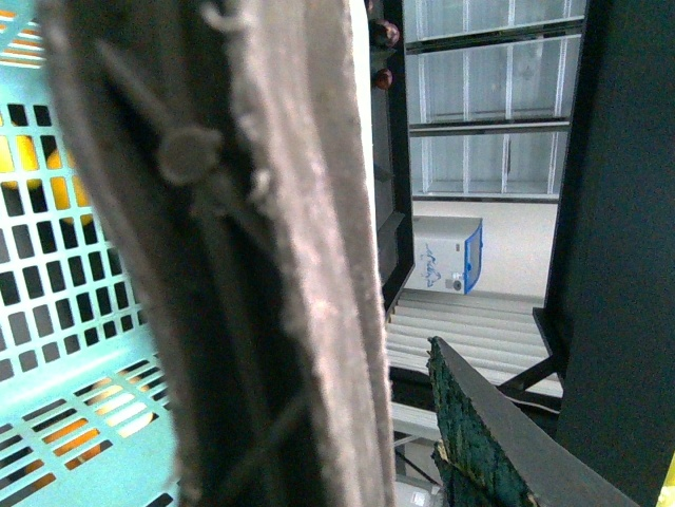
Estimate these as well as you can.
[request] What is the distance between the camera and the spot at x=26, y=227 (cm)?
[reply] The camera is separated from the spot at x=26, y=227 by 27cm.
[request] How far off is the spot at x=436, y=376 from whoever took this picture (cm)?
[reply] The camera sees the spot at x=436, y=376 at a depth of 9cm.
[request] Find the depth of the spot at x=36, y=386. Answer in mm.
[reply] The spot at x=36, y=386 lies at roughly 289mm from the camera.
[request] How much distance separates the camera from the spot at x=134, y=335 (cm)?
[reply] Seen from the camera, the spot at x=134, y=335 lies at a depth of 34cm.
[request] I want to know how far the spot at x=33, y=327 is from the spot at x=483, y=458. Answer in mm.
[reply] From the spot at x=33, y=327 to the spot at x=483, y=458 it is 314mm.
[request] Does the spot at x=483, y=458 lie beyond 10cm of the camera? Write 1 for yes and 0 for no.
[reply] 0
